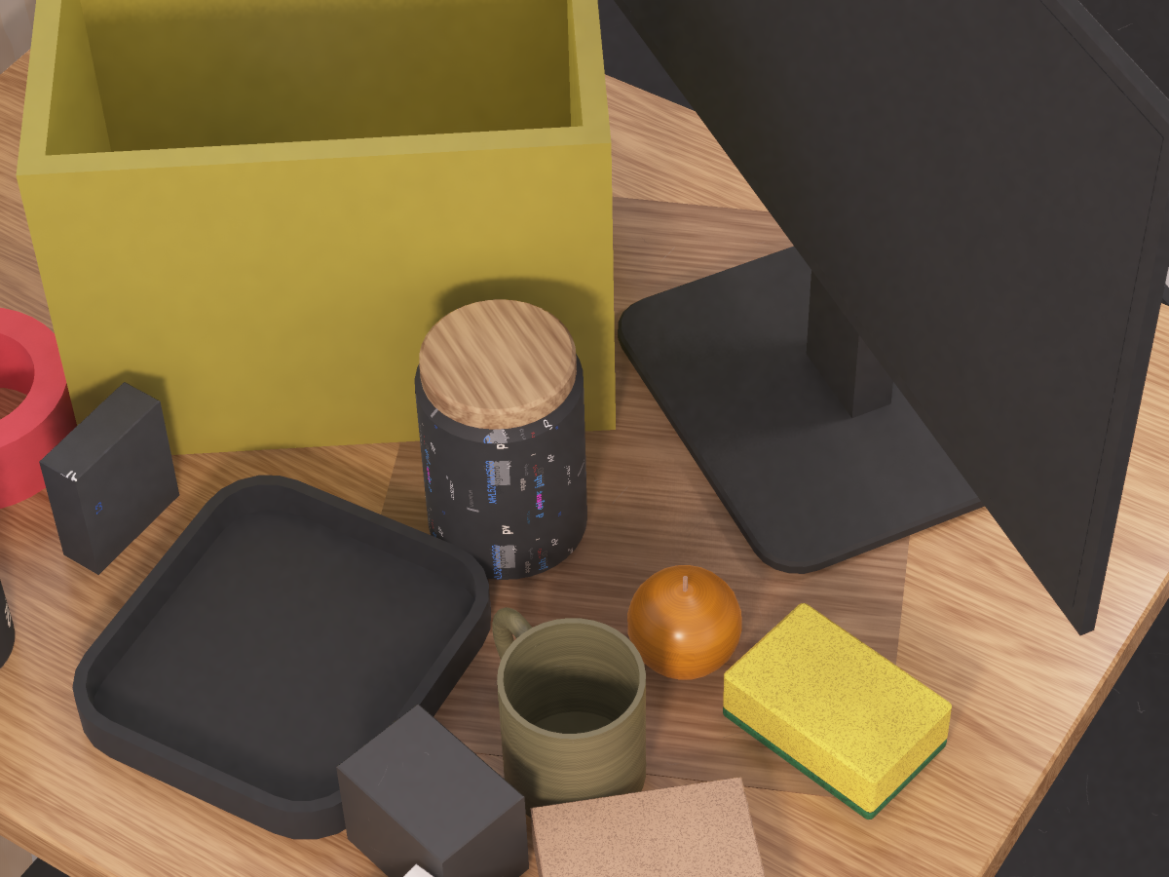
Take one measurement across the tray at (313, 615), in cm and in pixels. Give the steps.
Real span ≈ 18.9 cm
Edges: (177, 788), (389, 519)
Span in pixels = √((389 − 177)² + (788 − 519)²) = 342 px
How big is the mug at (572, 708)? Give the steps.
Real span ≈ 8.9 cm
Edges: (566, 619), (580, 799)
Span in pixels = √((580 − 566)² + (799 − 619)²) = 181 px
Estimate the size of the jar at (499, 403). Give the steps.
Real span ≈ 15.4 cm
Edges: (495, 300), (507, 579)
Span in pixels = √((507 − 495)² + (579 − 300)²) = 279 px
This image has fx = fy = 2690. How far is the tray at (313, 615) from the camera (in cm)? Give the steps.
Distance = focal length × real span ÷ span in pixels = 2690 × 18.9 ÷ 342 = 148.7 cm
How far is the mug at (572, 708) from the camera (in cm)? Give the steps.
Distance = focal length × real span ÷ span in pixels = 2690 × 8.9 ÷ 181 = 132.3 cm
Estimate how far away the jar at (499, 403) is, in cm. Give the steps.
Distance = focal length × real span ÷ span in pixels = 2690 × 15.4 ÷ 279 = 148.5 cm
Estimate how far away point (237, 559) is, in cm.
146.7
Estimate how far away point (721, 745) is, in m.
1.384
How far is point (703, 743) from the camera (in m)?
1.386
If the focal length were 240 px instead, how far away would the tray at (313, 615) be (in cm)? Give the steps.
Distance = focal length × real span ÷ span in pixels = 240 × 18.9 ÷ 342 = 13.3 cm
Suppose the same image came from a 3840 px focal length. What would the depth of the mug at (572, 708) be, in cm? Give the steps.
Distance = focal length × real span ÷ span in pixels = 3840 × 8.9 ÷ 181 = 188.8 cm
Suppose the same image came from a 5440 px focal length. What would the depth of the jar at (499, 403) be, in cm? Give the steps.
Distance = focal length × real span ÷ span in pixels = 5440 × 15.4 ÷ 279 = 300.3 cm
